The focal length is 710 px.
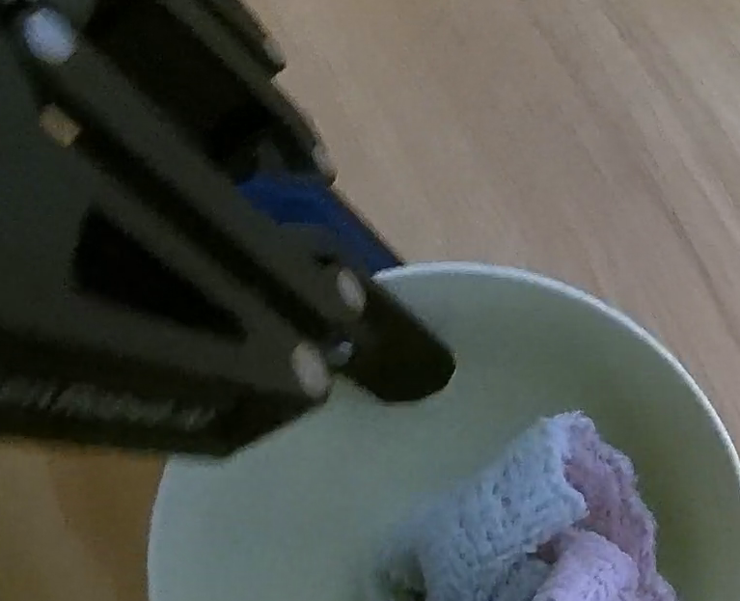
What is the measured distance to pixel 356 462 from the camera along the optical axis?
169 mm

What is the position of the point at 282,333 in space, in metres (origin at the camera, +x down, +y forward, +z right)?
(0.005, 0.110, -0.014)

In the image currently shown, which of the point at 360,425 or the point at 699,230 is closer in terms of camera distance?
the point at 360,425

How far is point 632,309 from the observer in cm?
22.2

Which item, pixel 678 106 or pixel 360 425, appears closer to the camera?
pixel 360 425

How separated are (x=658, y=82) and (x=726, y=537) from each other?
175 mm

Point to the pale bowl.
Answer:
(287, 532)

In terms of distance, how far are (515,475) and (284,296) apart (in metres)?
0.048

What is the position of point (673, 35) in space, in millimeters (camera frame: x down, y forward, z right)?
(-111, 250, 111)

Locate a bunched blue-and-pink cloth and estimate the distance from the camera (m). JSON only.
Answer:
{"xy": [519, 532], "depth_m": 0.109}

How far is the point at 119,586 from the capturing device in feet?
0.733

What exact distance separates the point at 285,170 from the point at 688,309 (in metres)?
0.149

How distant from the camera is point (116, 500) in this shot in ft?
0.762

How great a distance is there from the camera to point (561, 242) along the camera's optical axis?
0.232 m

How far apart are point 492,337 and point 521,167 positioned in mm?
99

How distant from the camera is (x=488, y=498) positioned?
0.372ft

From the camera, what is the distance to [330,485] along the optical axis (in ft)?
0.550

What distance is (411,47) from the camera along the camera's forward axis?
0.860 feet

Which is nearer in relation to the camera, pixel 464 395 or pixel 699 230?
pixel 464 395
